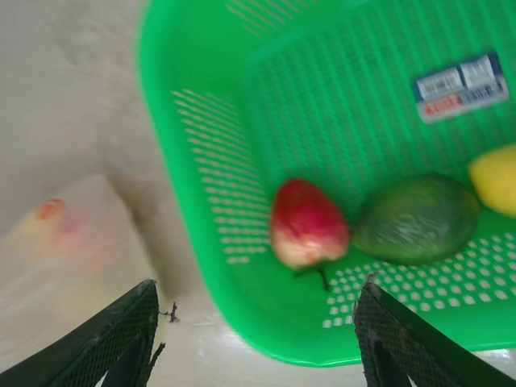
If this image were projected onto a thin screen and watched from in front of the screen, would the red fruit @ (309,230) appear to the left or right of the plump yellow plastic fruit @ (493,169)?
left
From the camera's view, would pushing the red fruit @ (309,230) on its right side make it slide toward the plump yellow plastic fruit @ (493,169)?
no
